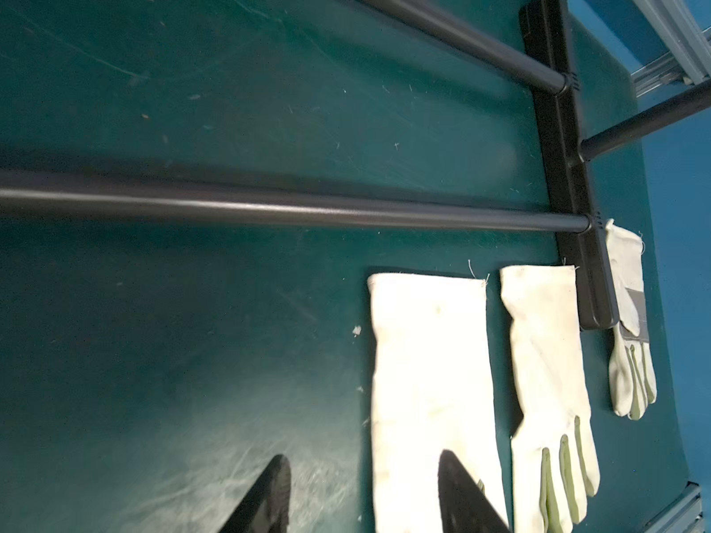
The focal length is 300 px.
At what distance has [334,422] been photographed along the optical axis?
0.610 ft

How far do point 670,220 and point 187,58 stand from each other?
0.77m

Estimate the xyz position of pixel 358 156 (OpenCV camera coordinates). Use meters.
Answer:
(0.003, -0.076, 0.229)

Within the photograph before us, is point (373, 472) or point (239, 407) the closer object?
point (239, 407)

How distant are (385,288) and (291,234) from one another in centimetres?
7.5

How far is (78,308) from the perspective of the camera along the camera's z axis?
0.451 feet

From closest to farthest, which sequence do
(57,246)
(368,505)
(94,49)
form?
(57,246) → (94,49) → (368,505)

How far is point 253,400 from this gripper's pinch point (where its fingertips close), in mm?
96

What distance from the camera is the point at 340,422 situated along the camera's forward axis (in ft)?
0.62

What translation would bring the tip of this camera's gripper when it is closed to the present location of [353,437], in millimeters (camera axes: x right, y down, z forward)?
(-4, 49, 99)

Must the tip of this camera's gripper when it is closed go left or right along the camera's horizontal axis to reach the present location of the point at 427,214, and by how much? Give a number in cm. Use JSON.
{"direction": "right", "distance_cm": 5.1}

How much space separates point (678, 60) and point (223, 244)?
2.602ft

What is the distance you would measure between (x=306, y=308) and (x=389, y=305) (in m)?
0.06

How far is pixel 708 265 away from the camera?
19.84 inches

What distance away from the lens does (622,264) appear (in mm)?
438

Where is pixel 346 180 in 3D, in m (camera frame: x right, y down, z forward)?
(-0.006, -0.057, 0.221)

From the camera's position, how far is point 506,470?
25.3cm

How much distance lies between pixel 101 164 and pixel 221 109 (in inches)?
2.67

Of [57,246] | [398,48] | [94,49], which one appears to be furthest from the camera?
[398,48]

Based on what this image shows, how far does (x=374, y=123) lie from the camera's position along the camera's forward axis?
24.1 centimetres

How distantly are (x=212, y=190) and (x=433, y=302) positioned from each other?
170 millimetres

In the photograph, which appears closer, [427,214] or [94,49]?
[94,49]

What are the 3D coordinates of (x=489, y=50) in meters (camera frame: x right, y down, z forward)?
(0.124, -0.184, 0.285)

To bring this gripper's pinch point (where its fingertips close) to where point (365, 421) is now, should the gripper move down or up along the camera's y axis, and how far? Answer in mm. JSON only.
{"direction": "down", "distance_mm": 41}

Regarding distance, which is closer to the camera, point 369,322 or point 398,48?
point 369,322

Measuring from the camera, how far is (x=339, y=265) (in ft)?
0.67

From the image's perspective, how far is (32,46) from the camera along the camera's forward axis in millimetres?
147
